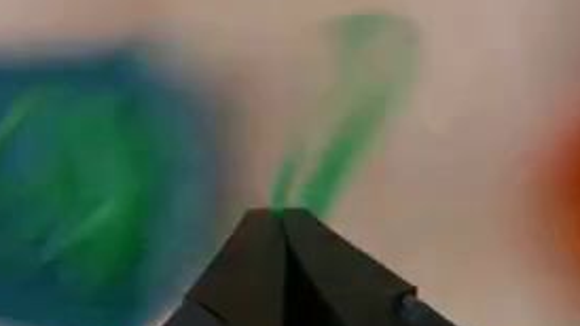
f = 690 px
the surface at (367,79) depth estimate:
9.6 inches.
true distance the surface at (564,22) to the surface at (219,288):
7.2 inches.
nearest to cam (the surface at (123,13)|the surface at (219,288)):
The surface at (219,288).
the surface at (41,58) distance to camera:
10.4 inches.
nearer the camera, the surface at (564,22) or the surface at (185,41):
The surface at (564,22).
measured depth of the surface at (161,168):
10.3 inches.
